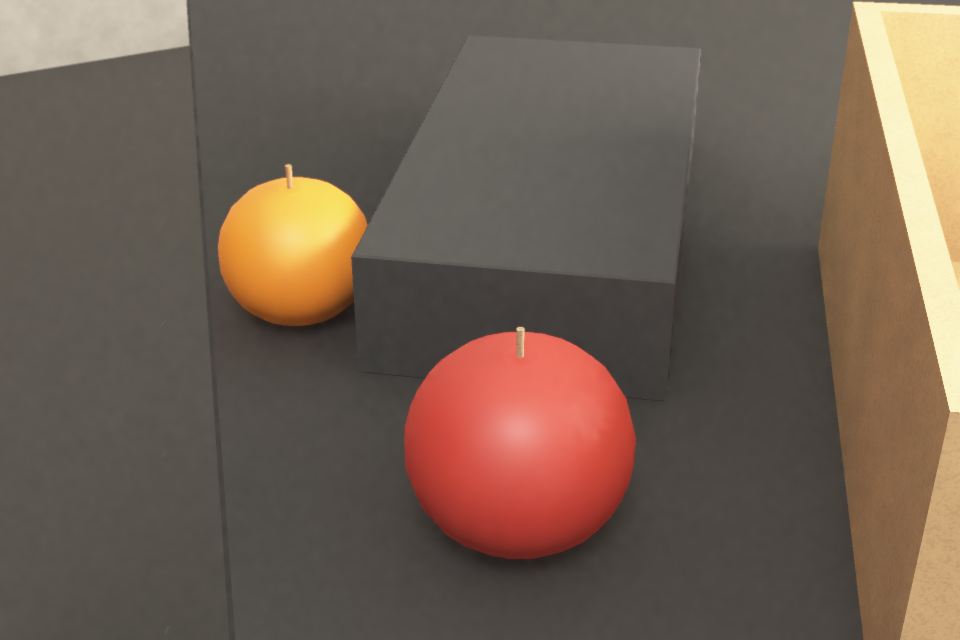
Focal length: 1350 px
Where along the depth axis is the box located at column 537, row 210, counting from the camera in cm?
55.4
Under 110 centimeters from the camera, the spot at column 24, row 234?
no
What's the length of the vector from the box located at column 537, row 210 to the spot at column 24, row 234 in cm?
199.8
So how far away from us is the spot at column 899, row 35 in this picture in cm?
57.0
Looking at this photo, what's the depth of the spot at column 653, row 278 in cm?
50.7
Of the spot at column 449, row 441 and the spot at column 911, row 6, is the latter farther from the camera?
yes
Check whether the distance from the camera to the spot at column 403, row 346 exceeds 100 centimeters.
no
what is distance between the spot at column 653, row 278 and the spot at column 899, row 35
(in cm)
16.6
